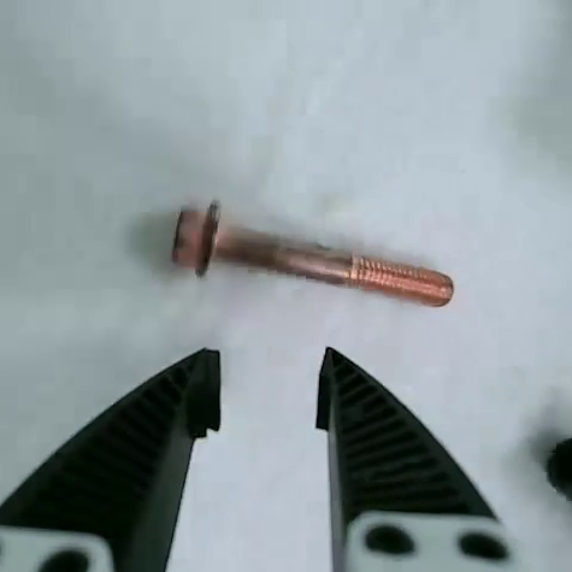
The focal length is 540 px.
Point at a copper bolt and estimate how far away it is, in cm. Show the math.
Location: (204, 240)
Edges: (176, 234), (408, 265)
Size in the image = √((408 - 176)² + (265 - 234)²) = 234 px
True size ≈ 7.5 cm
Distance = focal length · true size / size in the image = 540 · 7.5 / 234 = 17.3 cm
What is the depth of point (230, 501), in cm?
18.1
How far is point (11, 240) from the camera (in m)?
0.171
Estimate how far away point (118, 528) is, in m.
0.082
